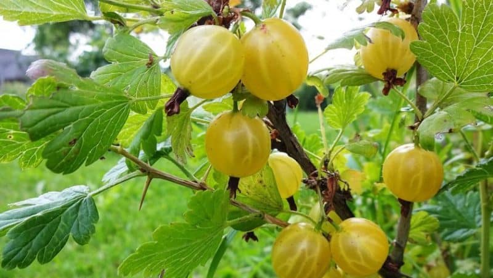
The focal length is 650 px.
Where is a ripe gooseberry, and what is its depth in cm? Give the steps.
Pixel: (274, 59)
Edges: (271, 100), (276, 18)
Apparent size = sqrt((276 - 271)**2 + (100 - 18)**2) = 82 px
Physical size ~ 2.1 cm
Distance from the camera = focal length * physical size / apparent size = 650 * 2.1 / 82 = 16.6 cm
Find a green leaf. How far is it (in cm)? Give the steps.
Pixel: (75, 118)
Edges: (43, 60), (96, 160)
Apparent size = sqrt((96 - 43)**2 + (160 - 60)**2) = 113 px
Physical size ~ 3.0 cm
Distance from the camera = focal length * physical size / apparent size = 650 * 3.0 / 113 = 17.3 cm
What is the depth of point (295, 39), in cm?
17.0
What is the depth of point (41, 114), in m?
0.164
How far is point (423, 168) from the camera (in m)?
0.199
